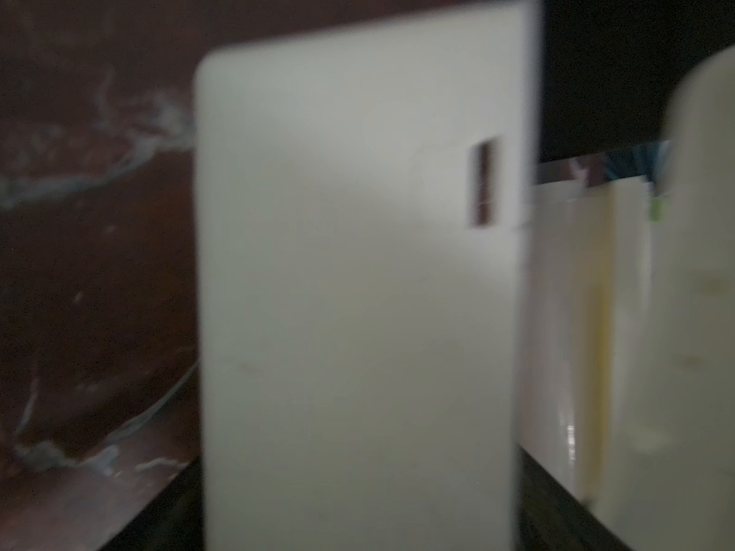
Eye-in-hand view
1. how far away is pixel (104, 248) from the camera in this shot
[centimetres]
9.4
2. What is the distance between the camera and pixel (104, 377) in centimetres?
9.6
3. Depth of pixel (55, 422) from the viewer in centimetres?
8.9
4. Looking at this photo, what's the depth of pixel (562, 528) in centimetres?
6.5
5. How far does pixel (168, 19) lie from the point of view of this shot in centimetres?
10.3
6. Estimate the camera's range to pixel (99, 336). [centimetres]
9.5
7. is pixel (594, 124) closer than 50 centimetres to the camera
Yes
